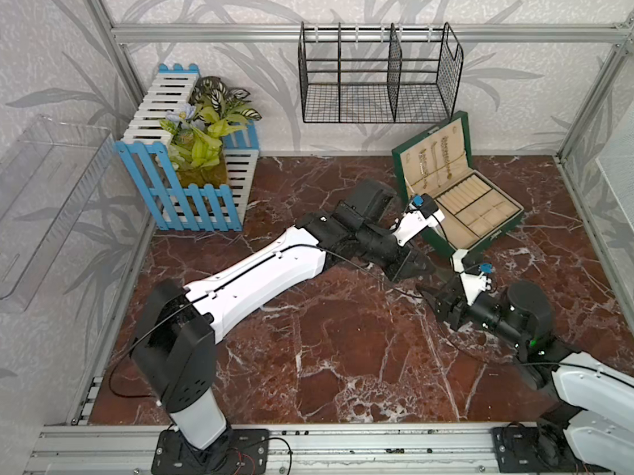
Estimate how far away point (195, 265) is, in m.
0.999
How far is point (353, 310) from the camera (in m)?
0.930
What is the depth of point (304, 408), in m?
0.799
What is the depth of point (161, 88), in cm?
102.4
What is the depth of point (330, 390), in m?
0.820
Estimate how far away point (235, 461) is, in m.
0.736
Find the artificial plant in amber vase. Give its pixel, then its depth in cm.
(198, 132), 90.4 cm
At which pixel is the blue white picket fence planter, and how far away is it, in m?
(144, 152), 0.867 m
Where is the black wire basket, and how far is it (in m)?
(349, 74), 1.065 m
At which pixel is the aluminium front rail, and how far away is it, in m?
(89, 453), 0.763 m
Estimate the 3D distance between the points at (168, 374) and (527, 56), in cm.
102.0
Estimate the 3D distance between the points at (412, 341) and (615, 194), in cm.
52.2
